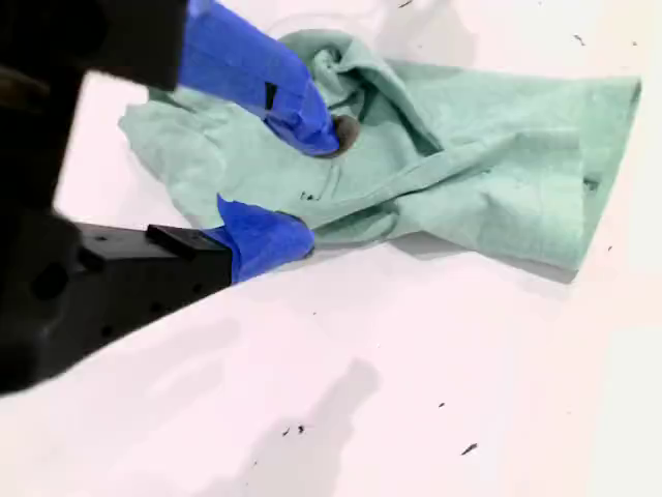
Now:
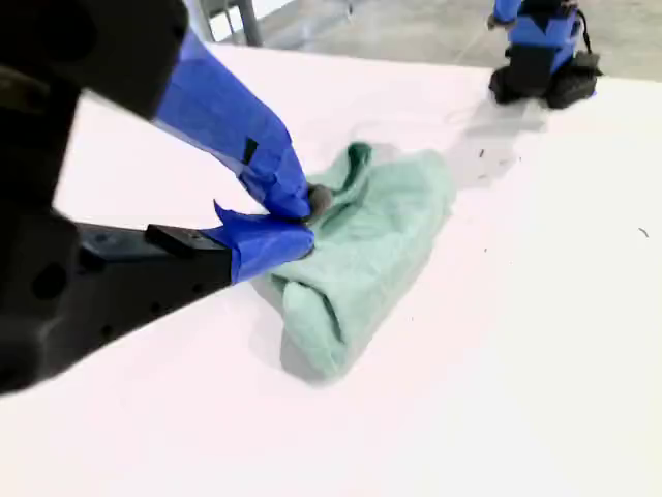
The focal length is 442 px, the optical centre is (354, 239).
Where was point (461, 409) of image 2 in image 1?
[378, 298]
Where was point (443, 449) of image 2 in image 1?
[363, 335]
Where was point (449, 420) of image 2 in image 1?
[368, 310]
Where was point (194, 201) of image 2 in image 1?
[101, 134]
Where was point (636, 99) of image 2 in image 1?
out of view
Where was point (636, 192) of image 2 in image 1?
[558, 23]
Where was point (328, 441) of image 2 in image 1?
[268, 346]
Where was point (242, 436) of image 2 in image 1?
[196, 354]
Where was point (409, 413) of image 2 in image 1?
[333, 310]
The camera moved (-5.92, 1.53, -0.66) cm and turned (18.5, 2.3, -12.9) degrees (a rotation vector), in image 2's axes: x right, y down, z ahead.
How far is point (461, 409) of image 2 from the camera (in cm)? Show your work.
Same point in image 1: (378, 298)
Lens distortion: too large to triangulate
Estimated depth ≈ 20.1 cm
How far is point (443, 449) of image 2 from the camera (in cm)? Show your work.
Same point in image 1: (363, 335)
Lens distortion: too large to triangulate
Estimated depth ≈ 19.0 cm
